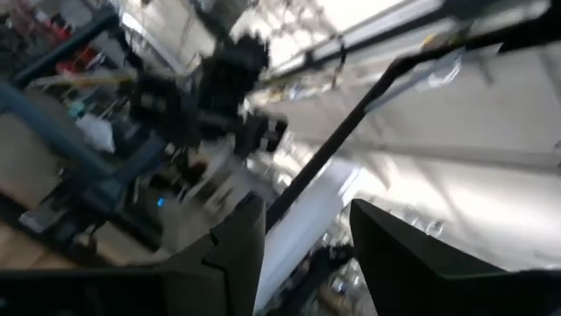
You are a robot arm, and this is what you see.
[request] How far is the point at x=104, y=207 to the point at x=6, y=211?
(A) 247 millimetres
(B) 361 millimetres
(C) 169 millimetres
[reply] (C)
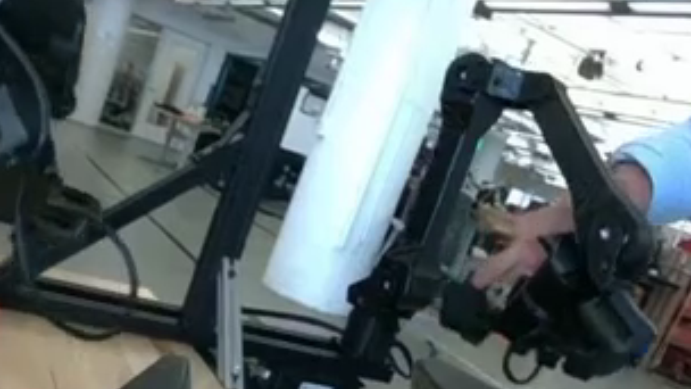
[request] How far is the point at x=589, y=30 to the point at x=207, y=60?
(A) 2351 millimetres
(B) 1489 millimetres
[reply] (A)
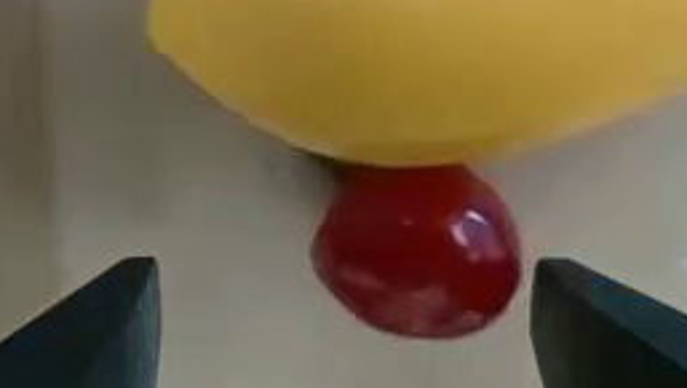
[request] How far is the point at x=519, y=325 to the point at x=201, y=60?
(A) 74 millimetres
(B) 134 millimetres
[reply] (A)
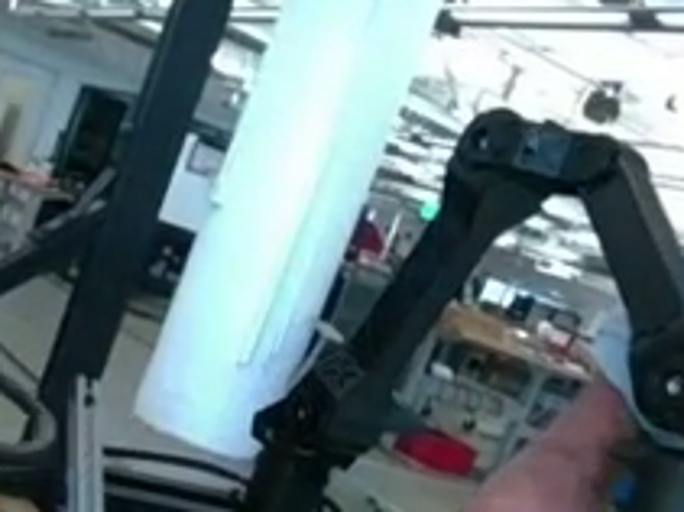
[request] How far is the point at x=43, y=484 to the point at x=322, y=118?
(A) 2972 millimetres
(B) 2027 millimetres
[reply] (A)
